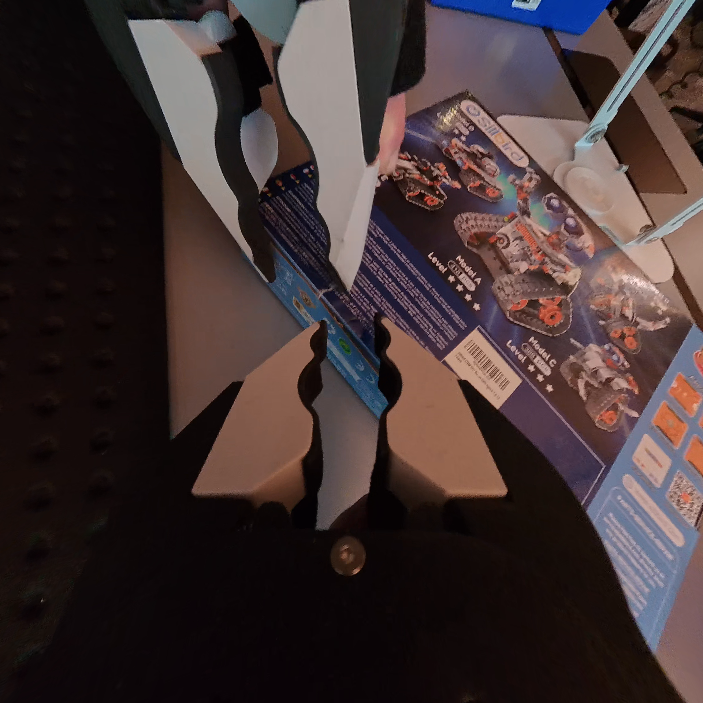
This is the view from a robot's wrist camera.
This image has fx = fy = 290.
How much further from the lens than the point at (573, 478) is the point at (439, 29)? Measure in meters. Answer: Something like 0.205 metres.
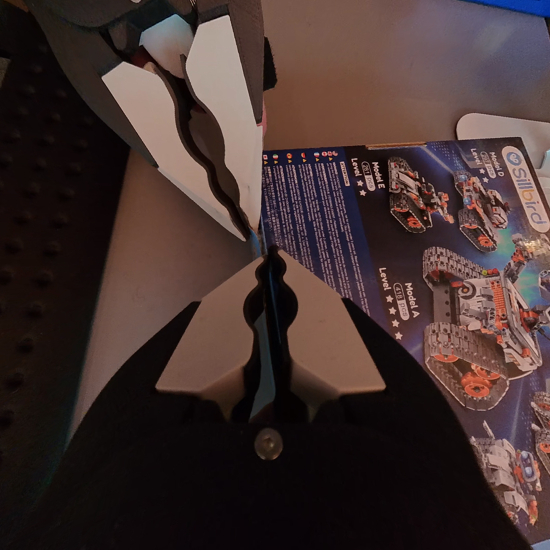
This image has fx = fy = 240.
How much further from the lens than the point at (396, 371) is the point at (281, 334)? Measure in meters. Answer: Something like 0.062 metres.
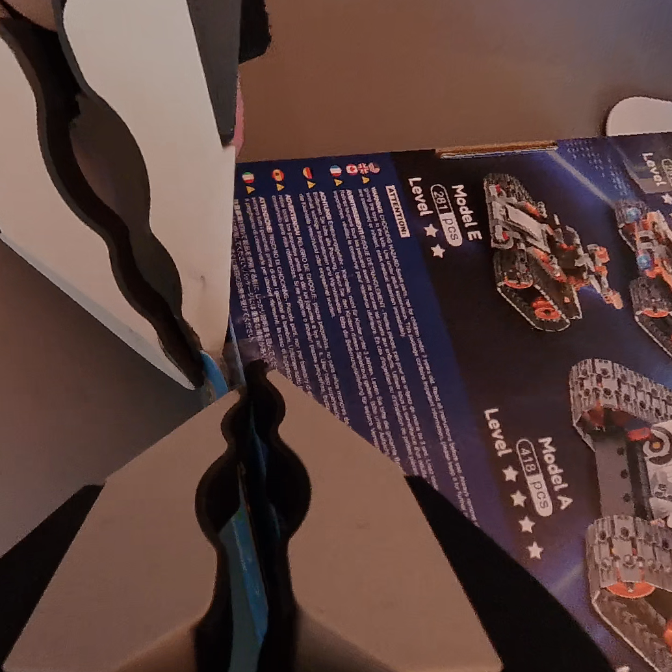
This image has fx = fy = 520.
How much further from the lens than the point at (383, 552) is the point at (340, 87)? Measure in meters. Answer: Something like 0.205 metres.
